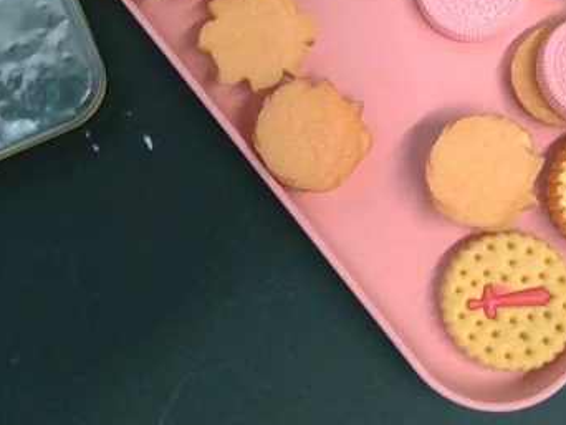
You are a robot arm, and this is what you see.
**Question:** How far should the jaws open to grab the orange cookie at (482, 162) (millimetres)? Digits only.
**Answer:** 38

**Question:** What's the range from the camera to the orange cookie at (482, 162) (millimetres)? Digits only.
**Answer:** 254

